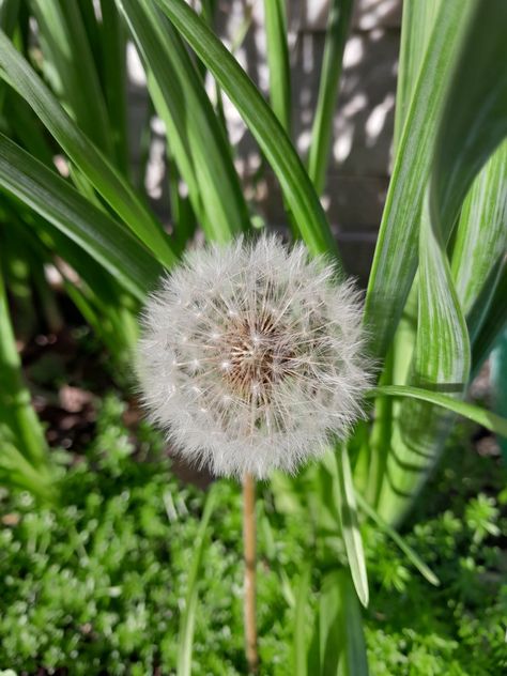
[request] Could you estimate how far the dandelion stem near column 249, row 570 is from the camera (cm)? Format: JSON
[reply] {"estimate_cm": 21.1}
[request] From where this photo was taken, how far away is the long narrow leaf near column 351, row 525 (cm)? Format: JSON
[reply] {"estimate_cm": 20.3}
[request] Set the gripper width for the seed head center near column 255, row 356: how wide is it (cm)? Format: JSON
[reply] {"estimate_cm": 1.3}
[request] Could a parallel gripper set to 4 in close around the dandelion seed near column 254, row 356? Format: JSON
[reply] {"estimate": true}
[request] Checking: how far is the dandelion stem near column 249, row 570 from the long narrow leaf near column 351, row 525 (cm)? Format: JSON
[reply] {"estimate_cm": 2.7}
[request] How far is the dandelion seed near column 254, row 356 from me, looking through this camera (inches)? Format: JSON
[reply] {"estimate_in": 7.2}
